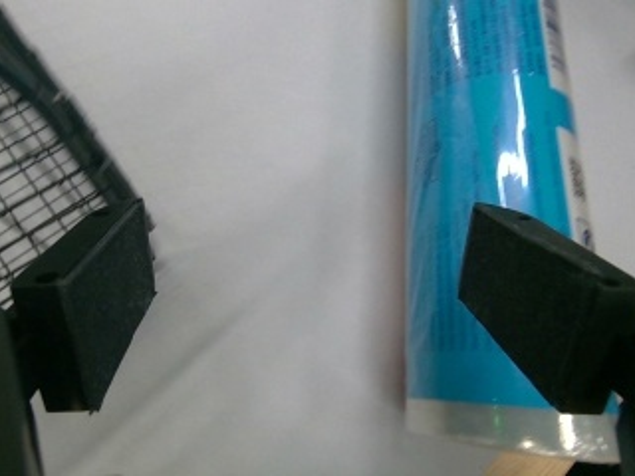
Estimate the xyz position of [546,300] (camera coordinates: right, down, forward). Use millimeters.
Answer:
(41, 11, 81)

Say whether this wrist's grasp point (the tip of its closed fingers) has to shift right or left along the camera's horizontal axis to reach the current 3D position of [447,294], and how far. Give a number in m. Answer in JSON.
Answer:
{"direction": "right", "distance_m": 0.046}

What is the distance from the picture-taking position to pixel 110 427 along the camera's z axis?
0.147 metres

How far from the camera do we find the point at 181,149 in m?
0.185

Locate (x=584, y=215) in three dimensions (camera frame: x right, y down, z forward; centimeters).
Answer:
(8.3, -0.7, 14.3)

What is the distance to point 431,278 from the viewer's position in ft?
0.477

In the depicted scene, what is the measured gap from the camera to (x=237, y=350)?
16.3cm

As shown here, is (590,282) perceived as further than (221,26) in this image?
No

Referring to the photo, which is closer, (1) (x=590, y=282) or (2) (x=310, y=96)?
(1) (x=590, y=282)

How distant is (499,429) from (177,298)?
4.61 inches

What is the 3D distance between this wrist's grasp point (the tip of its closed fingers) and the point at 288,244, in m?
0.074

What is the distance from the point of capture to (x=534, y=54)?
158 mm

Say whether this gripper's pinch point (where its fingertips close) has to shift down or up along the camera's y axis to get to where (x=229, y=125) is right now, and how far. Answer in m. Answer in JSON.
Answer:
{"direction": "up", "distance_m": 0.046}

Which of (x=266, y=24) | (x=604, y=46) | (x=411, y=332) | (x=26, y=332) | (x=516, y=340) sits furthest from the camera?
(x=604, y=46)

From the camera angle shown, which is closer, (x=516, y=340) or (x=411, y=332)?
(x=516, y=340)

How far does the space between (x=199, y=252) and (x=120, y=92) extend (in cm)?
8.6

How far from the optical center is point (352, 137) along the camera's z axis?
0.200 m

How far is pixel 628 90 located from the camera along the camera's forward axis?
0.237m

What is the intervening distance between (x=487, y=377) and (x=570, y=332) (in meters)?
0.056

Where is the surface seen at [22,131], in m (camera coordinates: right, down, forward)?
(-0.125, -0.045, 0.170)

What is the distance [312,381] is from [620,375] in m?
0.108

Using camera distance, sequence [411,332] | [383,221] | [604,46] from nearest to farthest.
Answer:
1. [411,332]
2. [383,221]
3. [604,46]

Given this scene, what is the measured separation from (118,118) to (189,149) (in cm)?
3.6

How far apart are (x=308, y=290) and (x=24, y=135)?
13.6 centimetres

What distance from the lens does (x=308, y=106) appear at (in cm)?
20.2

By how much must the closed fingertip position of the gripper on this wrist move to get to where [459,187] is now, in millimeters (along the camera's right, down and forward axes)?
(52, -12, 40)

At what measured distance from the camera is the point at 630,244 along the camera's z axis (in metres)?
0.205
